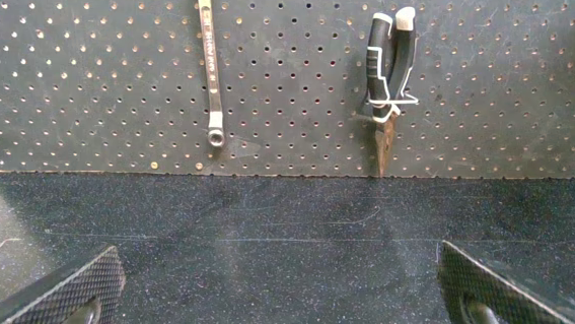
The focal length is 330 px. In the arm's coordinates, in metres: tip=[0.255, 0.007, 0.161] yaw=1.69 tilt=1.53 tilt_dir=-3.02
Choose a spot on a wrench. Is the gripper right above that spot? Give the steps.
Wrench: at (211, 55)
Going straight down, the gripper lands: below the image
Gap right in the image ≈ -0.075 m
Gap up in the image ≈ 0.247 m
Image right, in the arm's axes = (cos(yaw), sin(yaw)) = (cos(1.69), sin(1.69)) = (-0.119, 0.993)
Image up, in the arm's axes = (-sin(yaw), cos(yaw)) = (-0.993, -0.119)
Move = gap right · image right + gap up · image up = -0.075 · (-0.119, 0.993) + 0.247 · (-0.993, -0.119) = (-0.236, -0.104) m
New position = tip + move = (0.255, 0.007) + (-0.236, -0.104) = (0.019, -0.097) m
Distance to move = √((-0.236)² + (-0.104)²) = 0.258 m
Lined up (within 0.02 m)? 0.258 ≥ 0.02, so no
